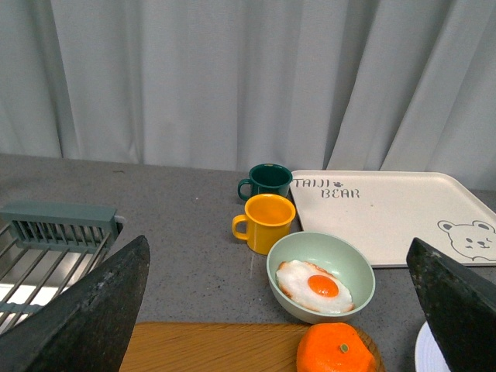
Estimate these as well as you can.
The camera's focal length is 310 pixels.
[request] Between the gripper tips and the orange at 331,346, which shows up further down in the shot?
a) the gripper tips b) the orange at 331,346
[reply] b
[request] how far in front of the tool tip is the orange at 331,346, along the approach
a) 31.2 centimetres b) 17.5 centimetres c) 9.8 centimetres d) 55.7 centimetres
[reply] c
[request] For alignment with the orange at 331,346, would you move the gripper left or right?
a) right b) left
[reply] a
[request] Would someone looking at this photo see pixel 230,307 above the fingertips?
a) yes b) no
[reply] b
